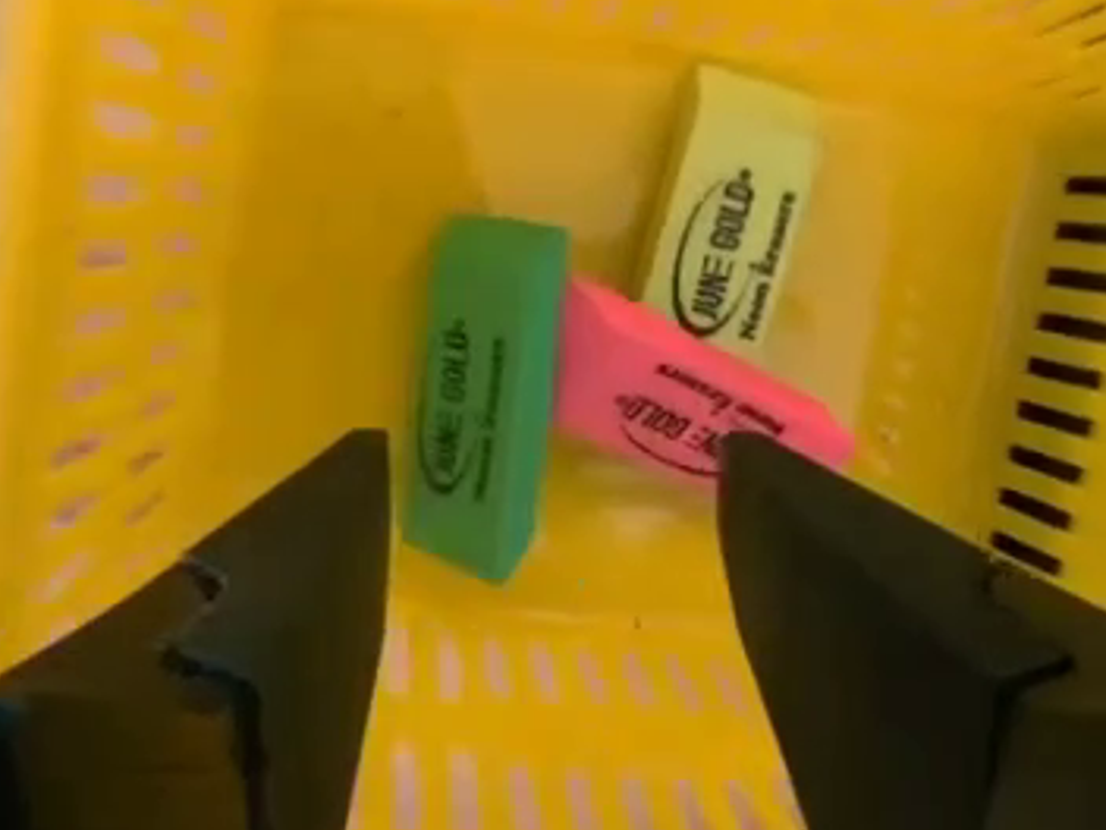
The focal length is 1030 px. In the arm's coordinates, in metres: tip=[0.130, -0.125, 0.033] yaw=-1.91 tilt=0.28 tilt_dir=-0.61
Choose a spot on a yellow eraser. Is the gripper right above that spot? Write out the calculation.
Yellow eraser: pixel (727, 221)
Spot straight below the gripper: (538, 418)
Error right in the image ≈ 0.030 m
Error up in the image ≈ 0.026 m
Image right, in the arm's axes = (cos(yaw), sin(yaw)) = (cos(-1.91), sin(-1.91)) = (-0.333, -0.943)
Image up, in the arm's axes = (-sin(yaw), cos(yaw)) = (0.943, -0.333)
Move = error right × image right + error up × image up = 0.030 × (-0.333, -0.943) + 0.026 × (0.943, -0.333) = (0.015, -0.037) m
Goal = tip + move = (0.130, -0.125) + (0.015, -0.037) = (0.145, -0.162) m
Length of the move = √(0.015² + (-0.037)²) = 0.040 m
Lined up (within 0.02 m)? 0.040 ≥ 0.02, so no
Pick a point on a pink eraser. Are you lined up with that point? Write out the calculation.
Pink eraser: pixel (673, 413)
Spot straight below the gripper: (538, 418)
Error right in the image ≈ 0.019 m
Error up in the image ≈ -0.001 m
Image right, in the arm's axes = (cos(yaw), sin(yaw)) = (cos(-1.91), sin(-1.91)) = (-0.333, -0.943)
Image up, in the arm's axes = (-sin(yaw), cos(yaw)) = (0.943, -0.333)
Move = error right × image right + error up × image up = 0.019 × (-0.333, -0.943) + (-0.001) × (0.943, -0.333) = (-0.007, -0.018) m
Goal = tip + move = (0.130, -0.125) + (-0.007, -0.018) = (0.123, -0.143) m
Length of the move = √((-0.007)² + (-0.018)²) = 0.019 m
Lined up (within 0.02 m)? 0.019 < 0.02, so yes
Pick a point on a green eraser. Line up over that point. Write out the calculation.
Green eraser: pixel (479, 391)
Spot straight below the gripper: (538, 418)
Error right in the image ≈ -0.007 m
Error up in the image ≈ 0.003 m
Image right, in the arm's axes = (cos(yaw), sin(yaw)) = (cos(-1.91), sin(-1.91)) = (-0.333, -0.943)
Image up, in the arm's axes = (-sin(yaw), cos(yaw)) = (0.943, -0.333)
Move = error right × image right + error up × image up = -0.007 × (-0.333, -0.943) + 0.003 × (0.943, -0.333) = (0.005, 0.006) m
Goal = tip + move = (0.130, -0.125) + (0.005, 0.006) = (0.135, -0.119) m
Length of the move = √(0.005² + 0.006²) = 0.008 m
Lined up before the move (within 0.02 m)? 0.008 < 0.02, so yes
